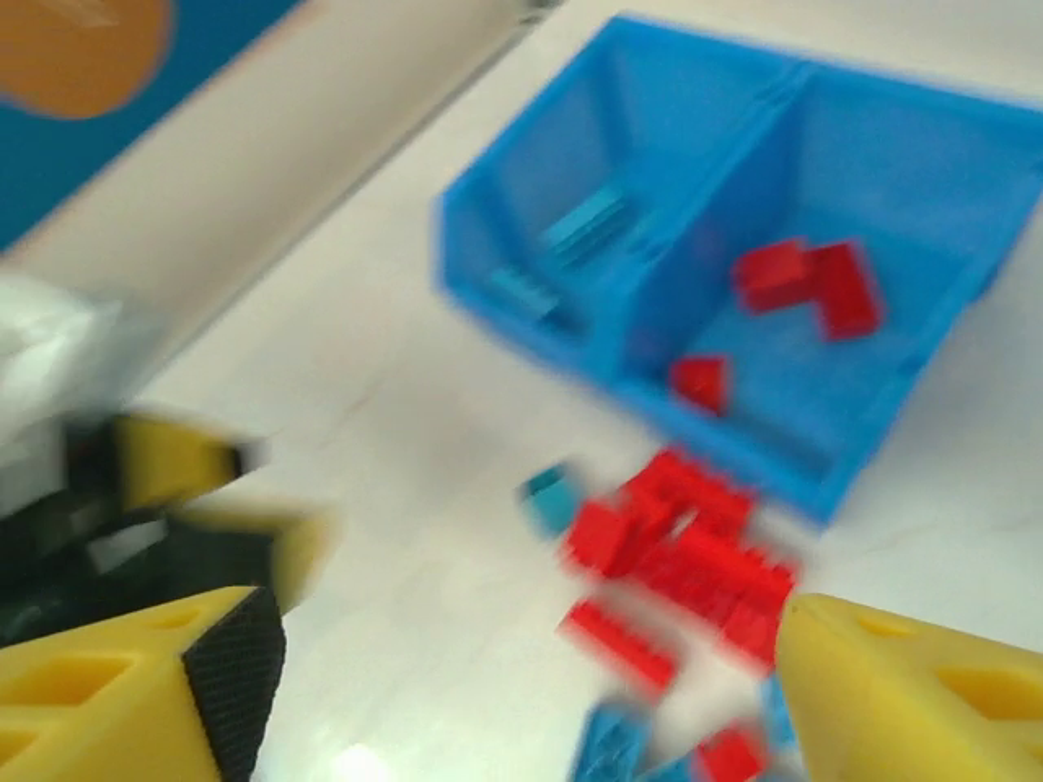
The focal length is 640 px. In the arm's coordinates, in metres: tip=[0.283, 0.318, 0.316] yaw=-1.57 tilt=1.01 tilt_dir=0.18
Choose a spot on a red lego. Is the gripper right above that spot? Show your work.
Red lego: pixel (642, 660)
Going straight down, the gripper lands at: (674, 718)
Gap right in the picture ≈ -0.011 m
Gap up in the picture ≈ 0.027 m
Picture right, in the arm's axes = (cos(yaw), sin(yaw)) = (cos(-1.57), sin(-1.57)) = (0.001, -1.000)
Picture up, in the arm's axes = (-sin(yaw), cos(yaw)) = (1.000, 0.001)
Move = gap right · picture right + gap up · picture up = -0.011 · (0.001, -1.000) + 0.027 · (1.000, 0.001) = (0.027, 0.011) m
New position = tip + move = (0.283, 0.318) + (0.027, 0.011) = (0.310, 0.329) m
Distance to move = √(0.027² + 0.011²) = 0.029 m
Lined up (within 0.02 m)? 0.029 ≥ 0.02, so no
